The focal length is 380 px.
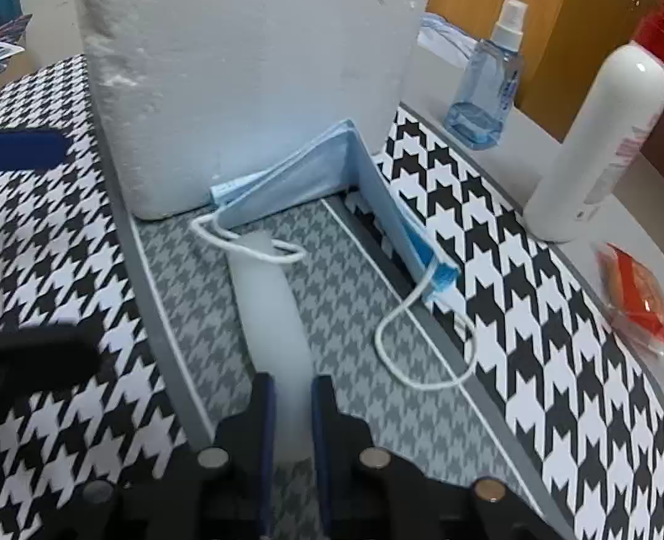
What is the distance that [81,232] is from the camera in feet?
0.585

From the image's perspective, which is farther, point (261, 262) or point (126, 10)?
point (261, 262)

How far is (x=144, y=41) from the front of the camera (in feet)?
0.364

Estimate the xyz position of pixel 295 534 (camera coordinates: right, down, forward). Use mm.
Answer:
(-11, 96, 113)

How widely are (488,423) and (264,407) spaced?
108 millimetres

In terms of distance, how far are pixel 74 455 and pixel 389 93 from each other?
0.246 meters

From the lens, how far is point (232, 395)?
0.142m

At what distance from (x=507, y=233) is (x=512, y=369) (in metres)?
0.095

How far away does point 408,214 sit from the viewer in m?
0.172

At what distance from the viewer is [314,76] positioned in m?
0.172

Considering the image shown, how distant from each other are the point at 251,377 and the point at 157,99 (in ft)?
0.402

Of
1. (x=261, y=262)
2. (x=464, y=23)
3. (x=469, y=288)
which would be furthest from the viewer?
(x=464, y=23)

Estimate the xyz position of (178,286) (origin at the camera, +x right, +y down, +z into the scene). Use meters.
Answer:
(-0.072, 0.007, 0.168)

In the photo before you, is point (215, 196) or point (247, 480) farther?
point (215, 196)

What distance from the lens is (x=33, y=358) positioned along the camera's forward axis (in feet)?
0.177

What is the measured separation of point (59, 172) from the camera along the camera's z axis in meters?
0.205

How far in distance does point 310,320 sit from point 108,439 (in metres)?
0.102

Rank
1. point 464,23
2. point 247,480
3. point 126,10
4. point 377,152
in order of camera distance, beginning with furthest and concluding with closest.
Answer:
point 464,23 > point 377,152 > point 126,10 > point 247,480

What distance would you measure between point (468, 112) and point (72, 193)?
0.292m

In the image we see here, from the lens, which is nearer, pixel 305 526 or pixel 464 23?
pixel 305 526

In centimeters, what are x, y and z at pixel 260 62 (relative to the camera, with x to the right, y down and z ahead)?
(-2.9, -9.3, 14.9)

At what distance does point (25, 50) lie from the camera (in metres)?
0.658

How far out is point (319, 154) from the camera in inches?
7.29
